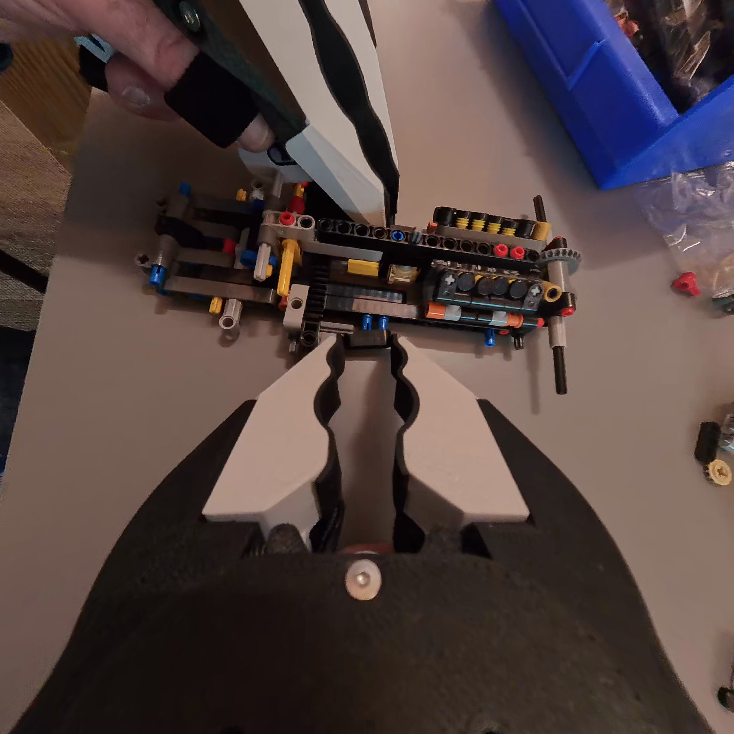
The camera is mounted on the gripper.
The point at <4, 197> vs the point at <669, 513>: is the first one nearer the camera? Nope
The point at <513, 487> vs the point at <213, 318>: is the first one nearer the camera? Yep
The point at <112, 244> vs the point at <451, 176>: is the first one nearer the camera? Yep
